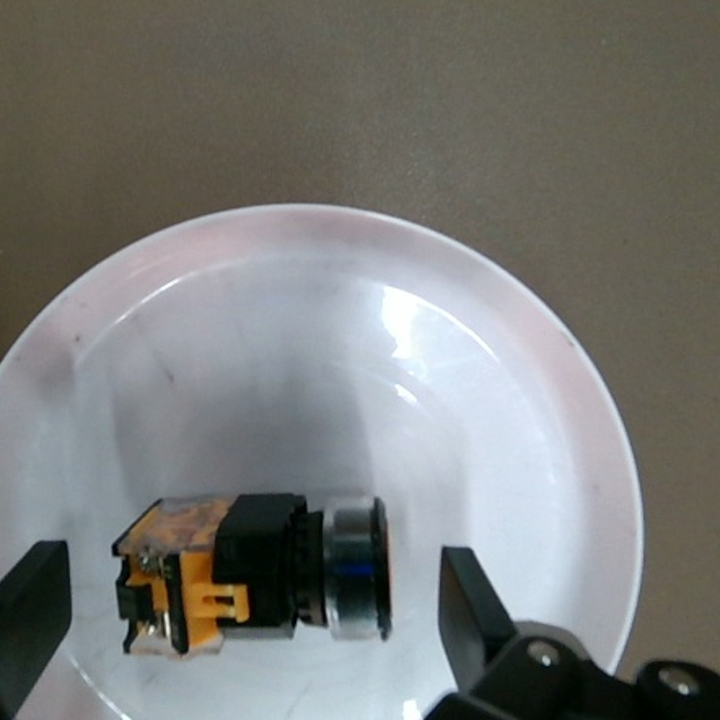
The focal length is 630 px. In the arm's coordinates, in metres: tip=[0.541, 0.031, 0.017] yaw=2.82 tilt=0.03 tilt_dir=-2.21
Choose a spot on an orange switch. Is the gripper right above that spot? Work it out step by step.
Orange switch: at (248, 574)
Where the gripper would land: (260, 561)
Gap right in the picture: about -0.002 m
Gap up in the picture: about 0.003 m
Picture right, in the arm's axes = (cos(yaw), sin(yaw)) = (cos(2.82), sin(2.82)) = (-0.949, 0.316)
Picture up, in the arm's axes = (-sin(yaw), cos(yaw)) = (-0.316, -0.949)
Move = gap right * picture right + gap up * picture up = -0.002 * (-0.949, 0.316) + 0.003 * (-0.316, -0.949) = (0.001, -0.003) m
New position = tip + move = (0.541, 0.031) + (0.001, -0.003) = (0.542, 0.028) m
Distance to move = sqrt(0.001^2 + (-0.003)^2) = 0.003 m
Lined up (within 0.02 m)? 0.003 < 0.02, so yes
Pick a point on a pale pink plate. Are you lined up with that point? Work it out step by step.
Pale pink plate: at (298, 346)
Where the gripper would land: (260, 561)
Gap right in the picture: about 0.011 m
Gap up in the picture: about 0.054 m
Picture right, in the arm's axes = (cos(yaw), sin(yaw)) = (cos(2.82), sin(2.82)) = (-0.949, 0.316)
Picture up, in the arm's axes = (-sin(yaw), cos(yaw)) = (-0.316, -0.949)
Move = gap right * picture right + gap up * picture up = 0.011 * (-0.949, 0.316) + 0.054 * (-0.316, -0.949) = (-0.028, -0.048) m
New position = tip + move = (0.541, 0.031) + (-0.028, -0.048) = (0.513, -0.017) m
Distance to move = sqrt((-0.028)^2 + (-0.048)^2) = 0.056 m
Lined up (within 0.02 m)? 0.056 >= 0.02, so no
